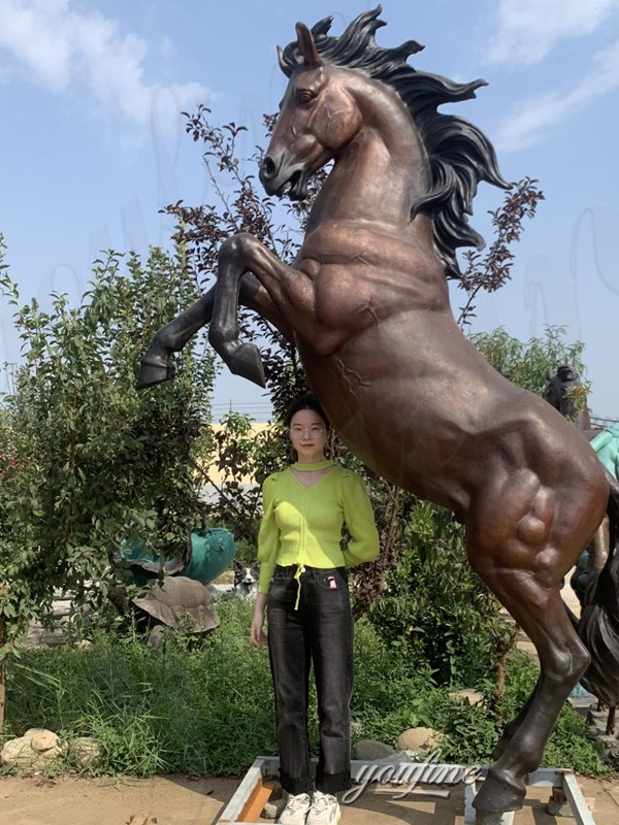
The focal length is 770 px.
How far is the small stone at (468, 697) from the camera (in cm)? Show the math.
Opposite edges: (449, 693), (482, 704)
Real span ≈ 20.7 cm
Apparent span = √((482 - 449)² + (704 - 693)²) = 35 px
Distance from the camera = focal length × real span / apparent span = 770 × 20.7 / 35 = 455.4 cm
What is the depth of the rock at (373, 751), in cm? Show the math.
Opposite edges: (352, 749), (394, 751)
Real span ≈ 20.2 cm
Apparent span = √((394 - 352)² + (751 - 749)²) = 42 px
Distance from the camera = focal length × real span / apparent span = 770 × 20.2 / 42 = 370.3 cm
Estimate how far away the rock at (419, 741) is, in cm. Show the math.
Opposite edges: (396, 742), (438, 736)
Real span ≈ 21.5 cm
Apparent span = √((438 - 396)² + (742 - 736)²) = 42 px
Distance from the camera = focal length × real span / apparent span = 770 × 21.5 / 42 = 394.2 cm
